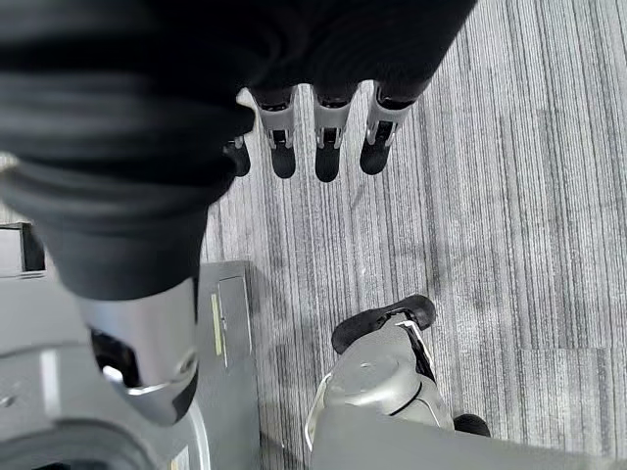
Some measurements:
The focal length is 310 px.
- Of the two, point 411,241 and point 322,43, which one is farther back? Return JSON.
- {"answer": "point 411,241"}
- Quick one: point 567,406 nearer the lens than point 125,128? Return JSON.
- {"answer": false}
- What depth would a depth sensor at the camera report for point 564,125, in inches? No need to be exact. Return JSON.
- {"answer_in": 20}
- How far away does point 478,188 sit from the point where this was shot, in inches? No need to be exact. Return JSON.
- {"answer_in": 21}
